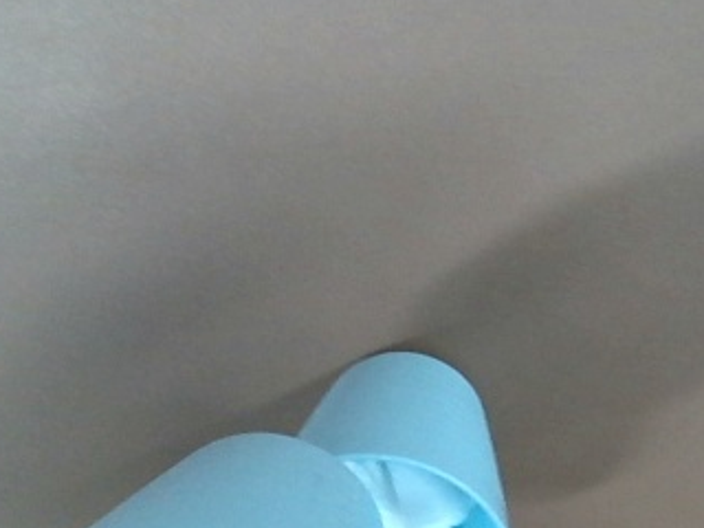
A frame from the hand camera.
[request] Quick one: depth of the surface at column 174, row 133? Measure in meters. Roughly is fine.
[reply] 0.28m.
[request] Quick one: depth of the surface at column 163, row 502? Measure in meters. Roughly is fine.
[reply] 0.15m.
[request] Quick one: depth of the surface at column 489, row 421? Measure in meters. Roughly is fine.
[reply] 0.29m.
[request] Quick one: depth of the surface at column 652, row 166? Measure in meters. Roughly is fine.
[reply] 0.26m.
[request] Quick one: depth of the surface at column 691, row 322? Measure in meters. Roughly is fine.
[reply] 0.27m.
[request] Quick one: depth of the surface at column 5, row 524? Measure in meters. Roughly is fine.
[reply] 0.34m.
